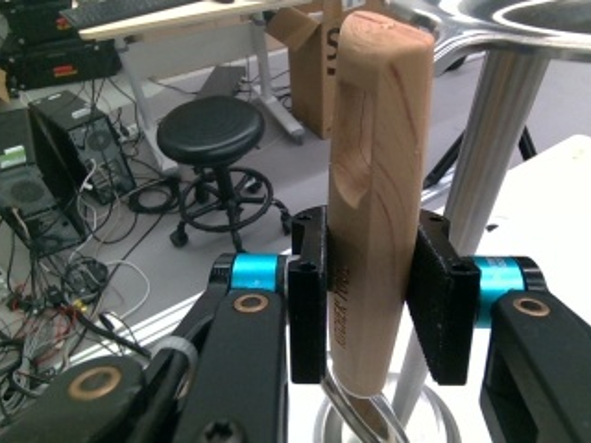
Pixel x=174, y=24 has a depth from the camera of 129.6 cm.
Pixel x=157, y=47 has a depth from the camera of 176.8 cm.
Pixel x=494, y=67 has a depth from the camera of 11.6 cm.
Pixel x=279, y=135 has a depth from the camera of 192.8 cm.
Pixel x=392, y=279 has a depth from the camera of 9.1 cm.
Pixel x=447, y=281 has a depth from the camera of 7.4 cm.
